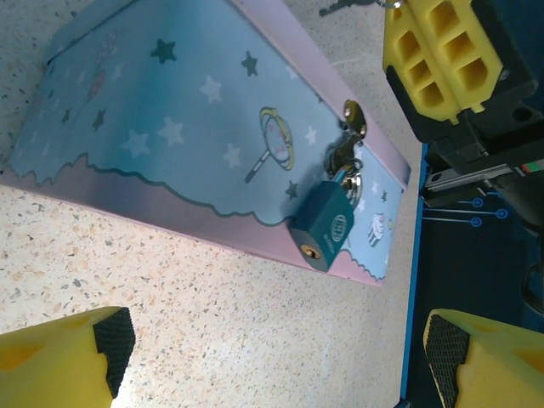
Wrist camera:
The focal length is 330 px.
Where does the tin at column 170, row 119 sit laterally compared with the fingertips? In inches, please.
Should be 1.0 inches left.
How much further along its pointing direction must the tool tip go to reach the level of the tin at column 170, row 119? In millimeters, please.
Around 13 millimeters forward.
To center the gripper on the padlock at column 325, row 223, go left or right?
My answer: right.
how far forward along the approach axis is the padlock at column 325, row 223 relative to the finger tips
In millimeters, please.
About 36 millimeters.
